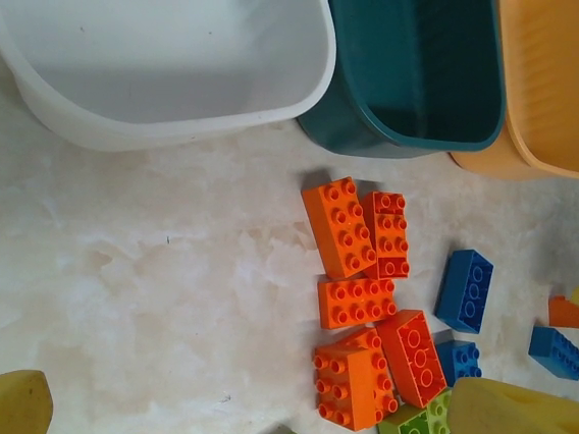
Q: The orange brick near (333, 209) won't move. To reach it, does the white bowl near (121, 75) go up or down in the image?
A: down
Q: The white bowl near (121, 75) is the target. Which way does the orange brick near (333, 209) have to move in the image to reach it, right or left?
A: left
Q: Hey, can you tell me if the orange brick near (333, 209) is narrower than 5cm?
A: yes
